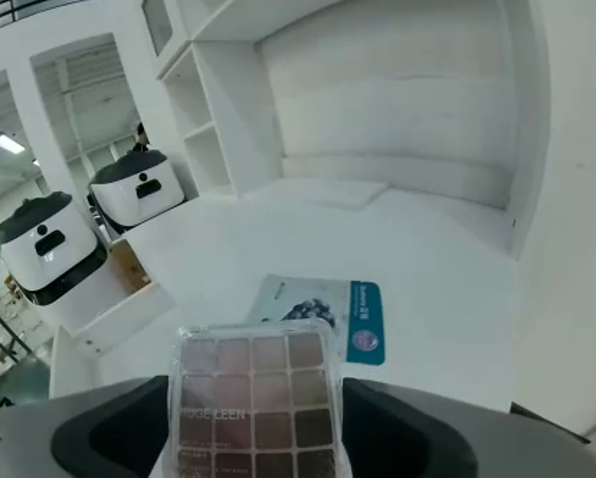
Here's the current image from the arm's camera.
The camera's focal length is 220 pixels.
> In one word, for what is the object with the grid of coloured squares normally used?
Makeup.
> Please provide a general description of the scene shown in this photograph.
A gripper in the foreground is holding a clear-covered cosmetics palette above a white desk with shelving. A flat packet with a teal section lies on the desk. To the left, two white devices with dark tops are visible, along with an open drawer and a mirror or opening showing a room beyond.
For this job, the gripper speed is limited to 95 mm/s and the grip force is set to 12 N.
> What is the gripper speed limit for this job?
95 mm/s.
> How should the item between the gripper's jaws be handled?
It should be held gently but securely by its sides so that its clear cover and contents are not cracked.
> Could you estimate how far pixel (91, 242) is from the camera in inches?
around 35 inches
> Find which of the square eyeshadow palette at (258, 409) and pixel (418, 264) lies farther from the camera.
pixel (418, 264)
